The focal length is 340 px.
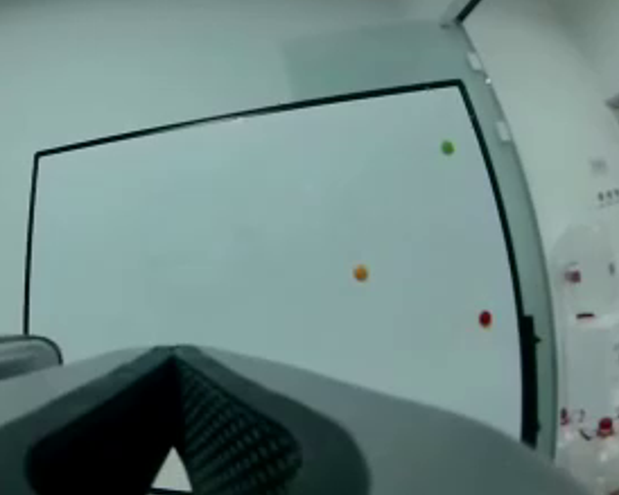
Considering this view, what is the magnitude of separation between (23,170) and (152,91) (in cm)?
68.7

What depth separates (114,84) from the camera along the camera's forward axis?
1.228 meters

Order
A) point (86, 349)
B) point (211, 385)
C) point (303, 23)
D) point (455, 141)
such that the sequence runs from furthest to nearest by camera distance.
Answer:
point (303, 23), point (455, 141), point (86, 349), point (211, 385)

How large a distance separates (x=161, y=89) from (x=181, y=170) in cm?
80.9

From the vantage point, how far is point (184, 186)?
77.1cm

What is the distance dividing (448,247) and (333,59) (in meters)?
1.088

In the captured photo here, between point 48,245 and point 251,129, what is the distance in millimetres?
624

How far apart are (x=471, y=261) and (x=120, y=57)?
157.8 centimetres

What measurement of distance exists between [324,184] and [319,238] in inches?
4.91

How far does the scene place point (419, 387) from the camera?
2.526 ft

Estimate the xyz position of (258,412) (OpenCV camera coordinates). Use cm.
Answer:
(-0.9, 3.6, 7.3)

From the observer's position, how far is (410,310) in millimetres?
787

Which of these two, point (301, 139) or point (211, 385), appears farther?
point (301, 139)

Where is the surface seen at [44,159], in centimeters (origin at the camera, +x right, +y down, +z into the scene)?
(-73.7, -22.8, 73.9)

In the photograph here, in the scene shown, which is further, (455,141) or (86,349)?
(455,141)

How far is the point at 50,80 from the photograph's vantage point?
1119 mm

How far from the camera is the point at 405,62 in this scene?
4.935ft

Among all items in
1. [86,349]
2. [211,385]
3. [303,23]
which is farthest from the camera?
[303,23]

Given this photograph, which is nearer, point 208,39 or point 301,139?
point 301,139

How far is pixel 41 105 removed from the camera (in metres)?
1.097

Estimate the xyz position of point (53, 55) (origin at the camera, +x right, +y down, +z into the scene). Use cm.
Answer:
(-117.8, -90.6, 112.8)

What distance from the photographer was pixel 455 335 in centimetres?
79.1

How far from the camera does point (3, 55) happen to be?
1.024 metres
